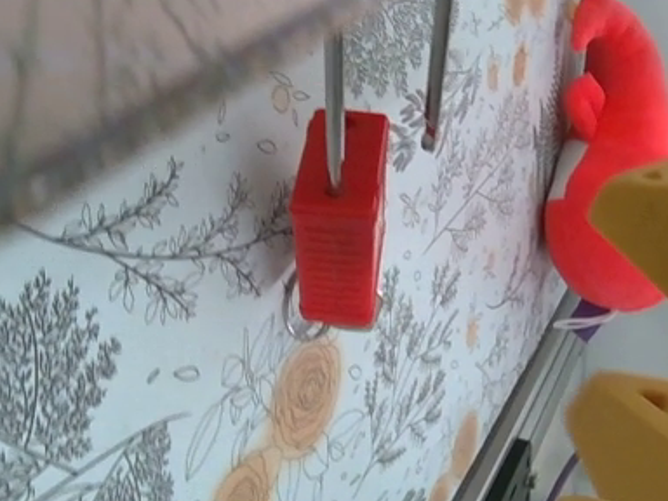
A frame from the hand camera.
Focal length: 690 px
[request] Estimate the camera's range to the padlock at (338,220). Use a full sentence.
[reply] The distance from the camera to the padlock at (338,220) is 16.3 cm.
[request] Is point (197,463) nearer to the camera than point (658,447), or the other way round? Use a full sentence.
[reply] Of point (197,463) and point (658,447), the one nearer the lens is point (658,447).
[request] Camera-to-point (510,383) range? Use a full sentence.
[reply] In this image, the depth of point (510,383) is roughly 43.9 cm.
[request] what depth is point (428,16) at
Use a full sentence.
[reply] Relative to the camera, point (428,16) sits at a depth of 26.4 cm.
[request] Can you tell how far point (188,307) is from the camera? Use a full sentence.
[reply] The depth of point (188,307) is 16.9 cm.
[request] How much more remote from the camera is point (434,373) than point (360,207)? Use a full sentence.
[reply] Measured from the camera, point (434,373) sits behind point (360,207) by 15.6 cm.
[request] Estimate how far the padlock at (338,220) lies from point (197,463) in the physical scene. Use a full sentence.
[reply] A string stretched from point (197,463) to the padlock at (338,220) would measure 7.4 cm.
